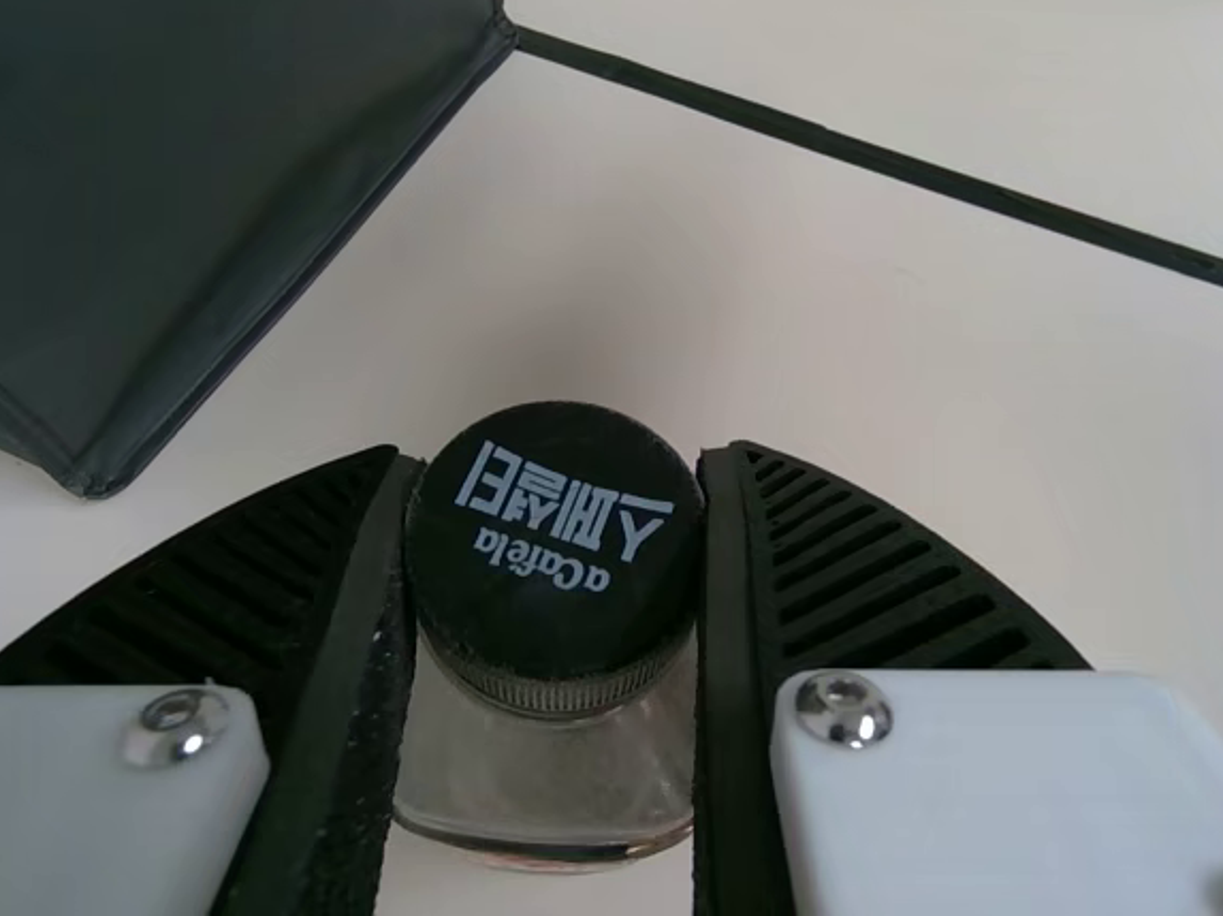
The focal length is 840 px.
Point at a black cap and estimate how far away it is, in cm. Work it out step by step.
Position in the image: (551, 558)
Opposite edges: (541, 707), (564, 405)
Apparent size = √((564 - 541)² + (707 - 405)²) = 303 px
True size ≈ 4.0 cm
Distance from the camera = focal length × true size / apparent size = 840 × 4.0 / 303 = 11.1 cm
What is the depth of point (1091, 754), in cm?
6.3
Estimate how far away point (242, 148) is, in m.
0.282
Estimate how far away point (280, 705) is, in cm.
7.6
